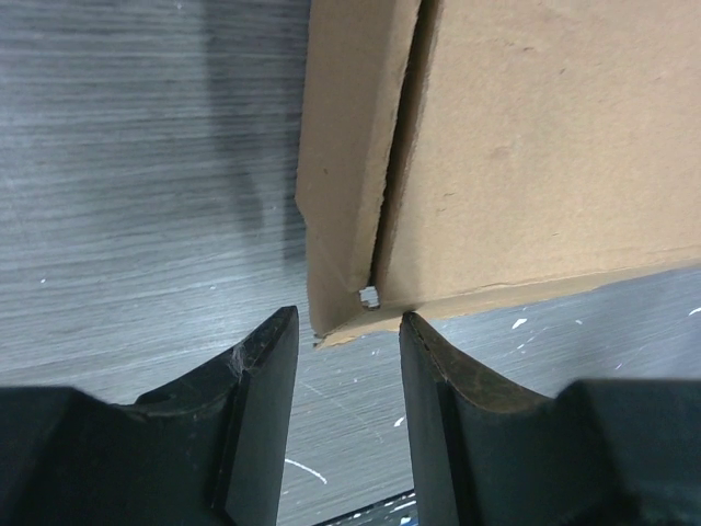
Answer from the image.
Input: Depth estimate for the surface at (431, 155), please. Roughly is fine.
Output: 4 in
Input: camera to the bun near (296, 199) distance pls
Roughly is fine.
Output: Not in the image
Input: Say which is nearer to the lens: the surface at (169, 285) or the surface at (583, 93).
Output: The surface at (583, 93)
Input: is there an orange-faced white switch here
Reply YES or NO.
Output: NO
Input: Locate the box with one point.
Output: (526, 164)
